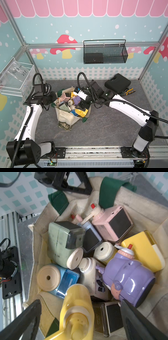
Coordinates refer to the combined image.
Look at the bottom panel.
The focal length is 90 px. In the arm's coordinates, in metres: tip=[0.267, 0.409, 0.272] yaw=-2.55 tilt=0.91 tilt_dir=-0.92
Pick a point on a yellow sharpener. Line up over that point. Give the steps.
Yellow sharpener: pixel (75, 314)
Where the gripper would land: (83, 305)
Gap right in the image ≈ -0.008 m
Gap up in the image ≈ -0.009 m
Image right, in the arm's axes = (cos(yaw), sin(yaw)) = (cos(-2.55), sin(-2.55)) = (-0.830, -0.558)
Image up, in the arm's axes = (-sin(yaw), cos(yaw)) = (0.558, -0.830)
Move = gap right × image right + gap up × image up = -0.008 × (-0.830, -0.558) + (-0.009) × (0.558, -0.830) = (0.002, 0.012) m
New position = tip + move = (0.267, 0.409) + (0.002, 0.012) = (0.269, 0.421) m
Length of the move = √(0.002² + 0.012²) = 0.012 m
Lined up to begin with (within 0.02 m)? 0.012 < 0.02, so yes
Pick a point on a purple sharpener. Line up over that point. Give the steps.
Purple sharpener: pixel (128, 276)
Where the gripper would land: (83, 305)
Gap right in the image ≈ 0.070 m
Gap up in the image ≈ 0.038 m
Image right, in the arm's axes = (cos(yaw), sin(yaw)) = (cos(-2.55), sin(-2.55)) = (-0.830, -0.558)
Image up, in the arm's axes = (-sin(yaw), cos(yaw)) = (0.558, -0.830)
Move = gap right × image right + gap up × image up = 0.070 × (-0.830, -0.558) + 0.038 × (0.558, -0.830) = (-0.037, -0.071) m
New position = tip + move = (0.267, 0.409) + (-0.037, -0.071) = (0.230, 0.338) m
Length of the move = √((-0.037)² + (-0.071)²) = 0.080 m
Lined up to begin with (within 0.02 m)? 0.080 ≥ 0.02, so no
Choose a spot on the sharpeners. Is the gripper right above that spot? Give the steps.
Sharpeners: pixel (60, 244)
Where the gripper would land: (83, 305)
Gap right in the image ≈ -0.043 m
Gap up in the image ≈ 0.094 m
Image right, in the arm's axes = (cos(yaw), sin(yaw)) = (cos(-2.55), sin(-2.55)) = (-0.830, -0.558)
Image up, in the arm's axes = (-sin(yaw), cos(yaw)) = (0.558, -0.830)
Move = gap right × image right + gap up × image up = -0.043 × (-0.830, -0.558) + 0.094 × (0.558, -0.830) = (0.088, -0.054) m
New position = tip + move = (0.267, 0.409) + (0.088, -0.054) = (0.355, 0.355) m
Length of the move = √(0.088² + (-0.054)²) = 0.103 m
Lined up (within 0.02 m)? 0.103 ≥ 0.02, so no
